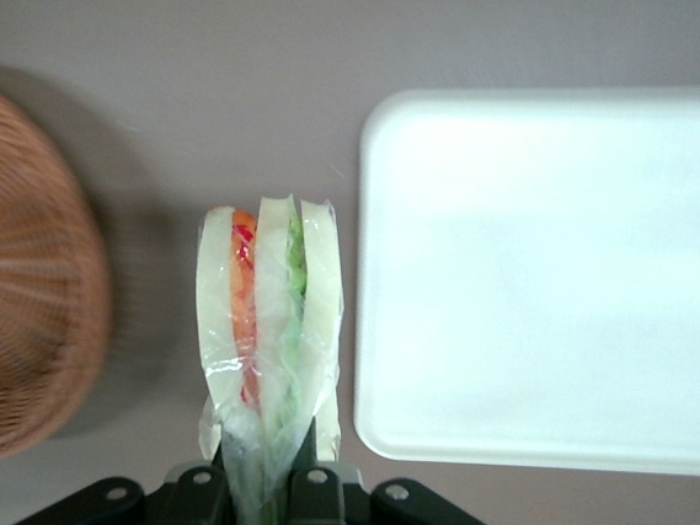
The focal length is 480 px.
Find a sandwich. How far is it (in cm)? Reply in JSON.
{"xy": [268, 339], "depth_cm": 14.4}
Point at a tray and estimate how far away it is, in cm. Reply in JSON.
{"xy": [528, 280], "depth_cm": 33.7}
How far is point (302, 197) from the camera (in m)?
0.337
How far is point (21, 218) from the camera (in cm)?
33.9
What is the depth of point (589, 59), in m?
0.299
